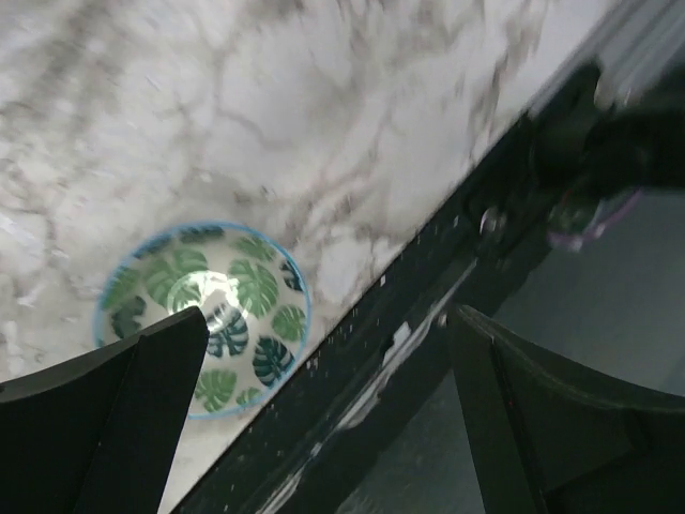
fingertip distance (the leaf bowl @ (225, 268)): 6.7 inches.
